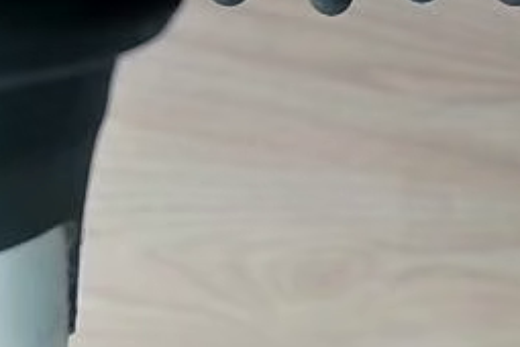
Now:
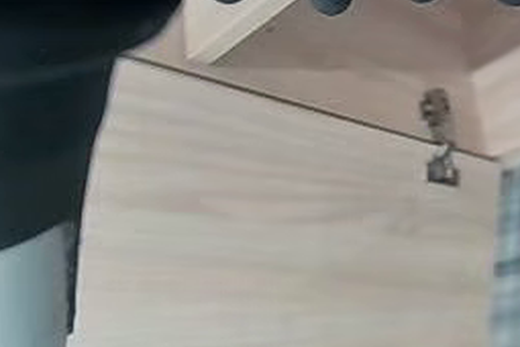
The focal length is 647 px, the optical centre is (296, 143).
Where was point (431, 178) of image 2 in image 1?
out of view
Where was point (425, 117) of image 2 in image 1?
out of view
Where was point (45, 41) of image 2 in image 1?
on the gripper
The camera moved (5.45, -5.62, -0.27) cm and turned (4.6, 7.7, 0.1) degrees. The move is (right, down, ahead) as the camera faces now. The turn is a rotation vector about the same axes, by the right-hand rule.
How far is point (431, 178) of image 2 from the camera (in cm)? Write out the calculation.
Same point in image 1: out of view, so can't triangulate
Depth ≈ 65.5 cm
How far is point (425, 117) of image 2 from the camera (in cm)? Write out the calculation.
Same point in image 1: out of view, so can't triangulate
Depth ≈ 66.6 cm
